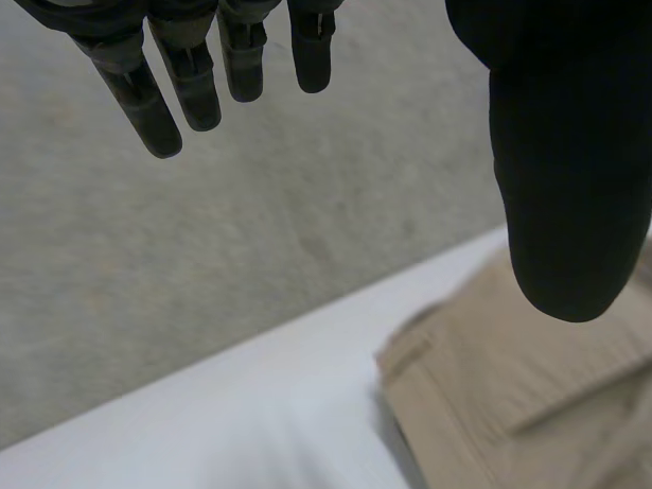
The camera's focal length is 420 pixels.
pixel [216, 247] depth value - 650 mm
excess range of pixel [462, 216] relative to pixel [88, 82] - 257 mm
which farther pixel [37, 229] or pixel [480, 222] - pixel [480, 222]
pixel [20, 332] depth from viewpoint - 564 mm
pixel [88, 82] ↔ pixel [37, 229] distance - 211 mm
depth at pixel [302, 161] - 686 mm
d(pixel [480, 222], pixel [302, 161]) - 389 mm
